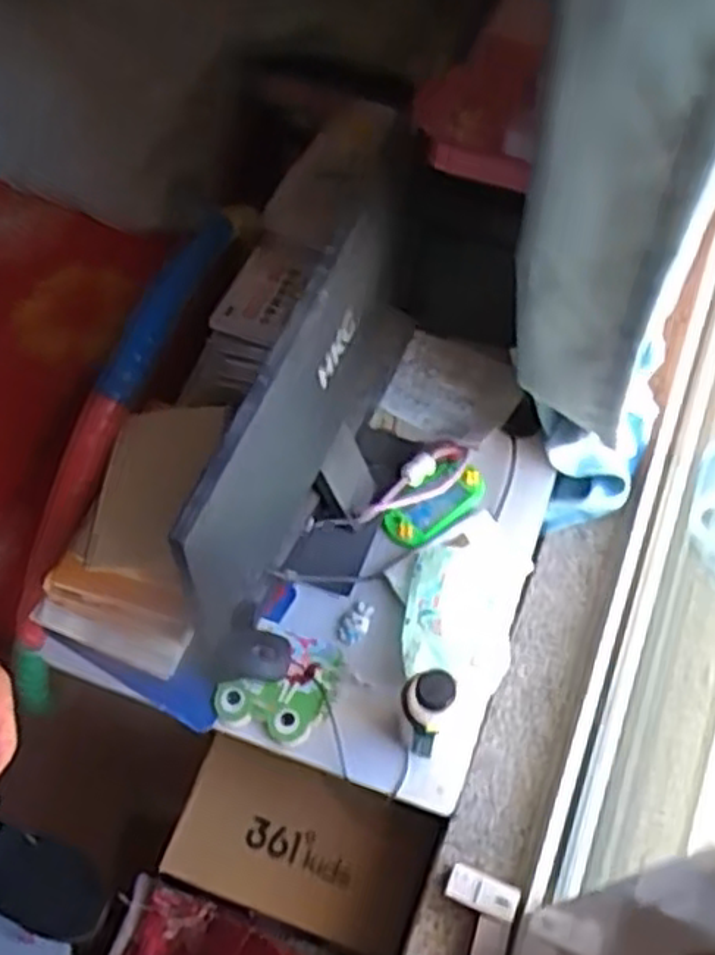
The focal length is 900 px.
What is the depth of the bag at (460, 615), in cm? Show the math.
Edges: (485, 513), (487, 695)
Real size ≈ 20.7 cm
Apparent size = √((487 − 485)² + (695 − 513)²) = 182 px
Depth = focal length × real size ÷ apparent size = 900 × 20.7 ÷ 182 = 102.4 cm
